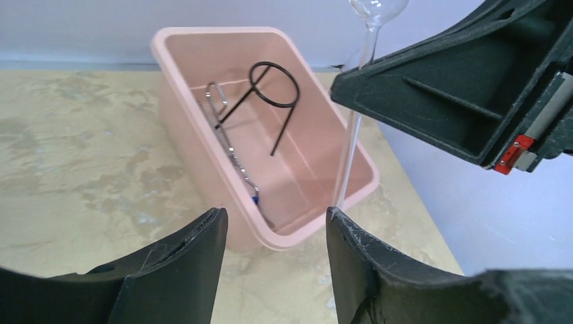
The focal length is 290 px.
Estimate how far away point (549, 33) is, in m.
0.12
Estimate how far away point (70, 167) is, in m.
0.35
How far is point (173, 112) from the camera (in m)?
0.36
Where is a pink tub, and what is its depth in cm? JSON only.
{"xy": [203, 54], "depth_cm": 39.7}
